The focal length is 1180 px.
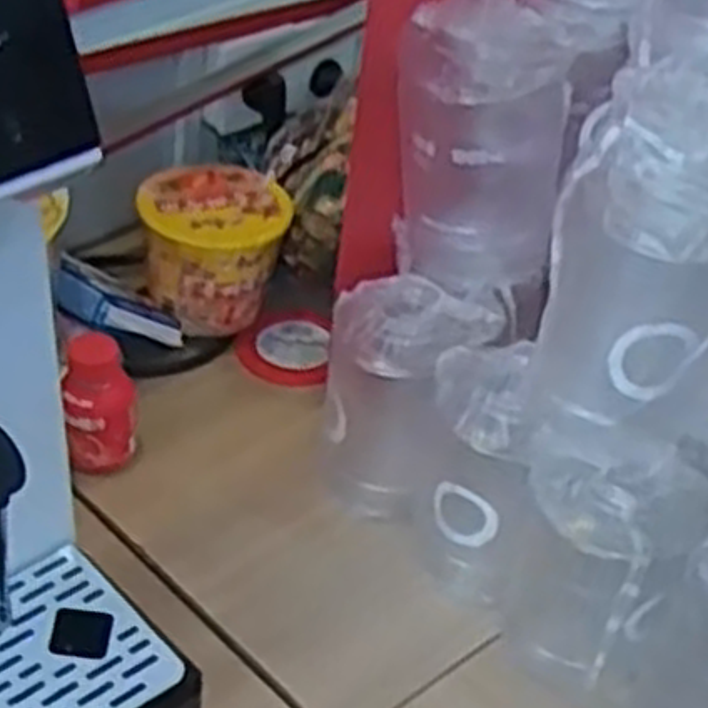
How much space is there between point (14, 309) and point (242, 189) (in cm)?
49.8

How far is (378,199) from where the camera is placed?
0.931m

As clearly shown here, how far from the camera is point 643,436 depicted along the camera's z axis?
0.765m

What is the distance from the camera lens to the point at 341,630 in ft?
2.750

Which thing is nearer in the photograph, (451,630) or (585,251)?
(585,251)

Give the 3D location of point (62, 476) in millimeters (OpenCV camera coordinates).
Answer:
(-177, 73, 703)

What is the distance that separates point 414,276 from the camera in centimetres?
90.2

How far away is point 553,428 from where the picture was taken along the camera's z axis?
75.0 centimetres

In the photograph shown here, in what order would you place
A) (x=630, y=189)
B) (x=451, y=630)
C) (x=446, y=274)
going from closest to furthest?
(x=630, y=189)
(x=451, y=630)
(x=446, y=274)

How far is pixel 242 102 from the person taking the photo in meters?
1.210

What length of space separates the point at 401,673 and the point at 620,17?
474 millimetres

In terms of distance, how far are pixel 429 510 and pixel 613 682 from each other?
0.177 m

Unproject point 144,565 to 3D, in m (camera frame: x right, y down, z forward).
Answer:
(-0.155, 0.156, 0.862)

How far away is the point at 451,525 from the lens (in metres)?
0.847

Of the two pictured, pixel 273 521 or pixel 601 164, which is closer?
pixel 601 164

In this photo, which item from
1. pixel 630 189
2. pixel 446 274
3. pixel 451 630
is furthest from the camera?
pixel 446 274

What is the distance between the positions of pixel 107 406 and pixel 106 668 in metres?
0.294

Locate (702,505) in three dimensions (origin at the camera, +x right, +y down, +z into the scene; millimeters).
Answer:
(208, 94, 749)

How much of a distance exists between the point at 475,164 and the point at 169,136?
420 millimetres

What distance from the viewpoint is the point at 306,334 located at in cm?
110.3

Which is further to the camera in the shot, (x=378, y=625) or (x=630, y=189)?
(x=378, y=625)

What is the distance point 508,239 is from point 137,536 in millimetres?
348

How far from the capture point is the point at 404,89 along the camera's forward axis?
88.4 cm
